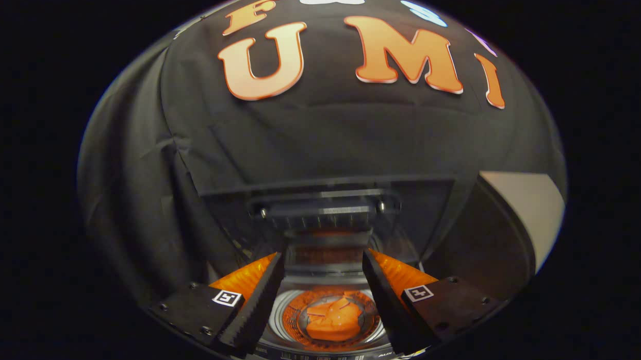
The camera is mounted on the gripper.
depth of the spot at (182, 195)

22.4 inches.

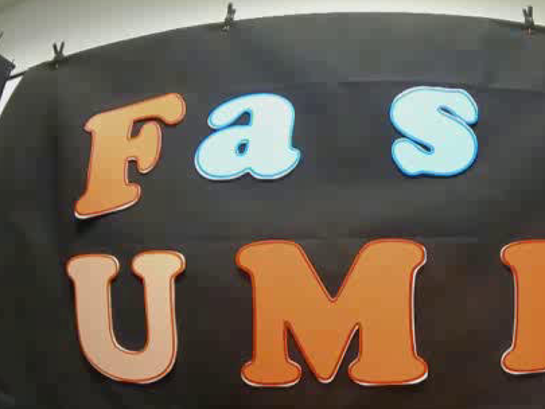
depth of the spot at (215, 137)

41.8 inches.

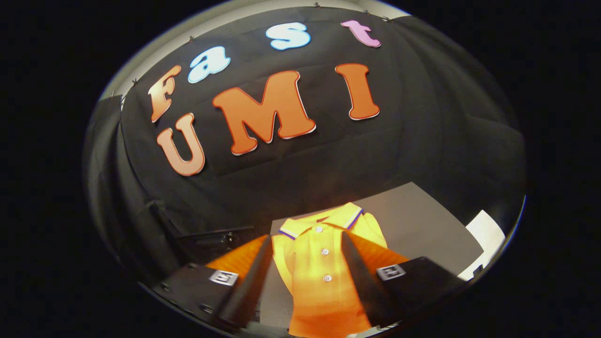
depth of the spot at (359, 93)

22.0 inches.

